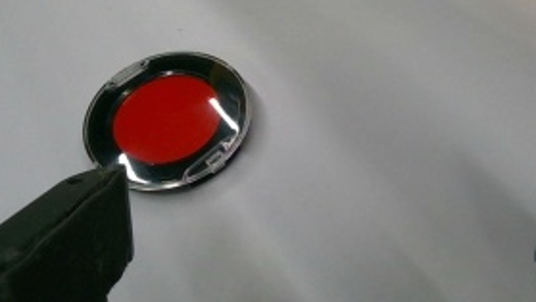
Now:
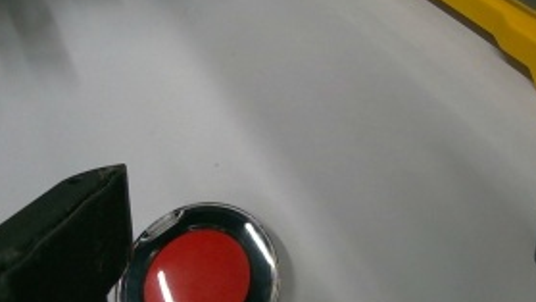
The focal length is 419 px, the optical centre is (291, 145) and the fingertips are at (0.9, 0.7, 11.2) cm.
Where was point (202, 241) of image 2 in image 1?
[171, 85]
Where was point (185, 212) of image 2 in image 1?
[151, 62]
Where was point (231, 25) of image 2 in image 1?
out of view
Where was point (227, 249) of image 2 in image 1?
[197, 90]
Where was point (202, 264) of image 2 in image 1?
[169, 105]
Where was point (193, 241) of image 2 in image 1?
[161, 85]
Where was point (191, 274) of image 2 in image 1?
[158, 113]
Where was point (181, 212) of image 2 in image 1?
[147, 62]
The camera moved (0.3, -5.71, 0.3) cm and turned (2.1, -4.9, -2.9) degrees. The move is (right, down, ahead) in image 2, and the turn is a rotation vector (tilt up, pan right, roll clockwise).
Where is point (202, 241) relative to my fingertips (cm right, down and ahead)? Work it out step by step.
Match in image 1: (171, 85)
Lens distortion: small
With the camera's turn undone = (171, 85) rotated by (-2.1, 4.9, 2.9) degrees = (212, 97)
Parallax in y = 97 - 241 = -144 px
Pixels from centre = 97 - 145 = -48 px
Depth = (focal length * move down - pixels from centre * move ahead) / parallax = (419 * (-5.71) - (-48) * 0.3) / (-144) = (-2392.49 - (-14.4)) / (-144) = -2378.09 / (-144) = 16.5 cm
Right of the camera = (x - centre x) * depth / focal length = (202 - 291) * 16.5 / 419 = -3.5 cm
Down from the camera = (y - centre y) * depth / focal length = (241 - 145) * 16.5 / 419 = 3.8 cm
Offset = (right, down, depth) - fingertips = (-3.5, 3.8, 16.5) - (0.9, 0.7, 11.2) = (-4.4, 3.1, 5.3) cm
Is that point where the fingertips would close? no
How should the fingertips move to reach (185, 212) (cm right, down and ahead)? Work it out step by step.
Match in image 1: (151, 62)
Lens distortion: small
With the camera's turn undone = (151, 62) rotated by (-2.1, 4.9, 2.9) degrees = (194, 74)
Parallax in y = 74 - 212 = -138 px
Pixels from centre = 74 - 145 = -71 px
Depth = (focal length * move down - pixels from centre * move ahead) / parallax = (419 * (-5.71) - (-71) * 0.3) / (-138) = (-2392.49 - (-21.3)) / (-138) = -2371.19 / (-138) = 17.2 cm
Right of the camera = (x - centre x) * depth / focal length = (185 - 291) * 17.2 / 419 = -4.4 cm
Down from the camera = (y - centre y) * depth / focal length = (212 - 145) * 17.2 / 419 = 2.8 cm
Offset = (right, down, depth) - fingertips = (-4.4, 2.8, 17.2) - (0.9, 0.7, 11.2) = (-5.3, 2.1, 6.0) cm
Is that point where the fingertips would close? no
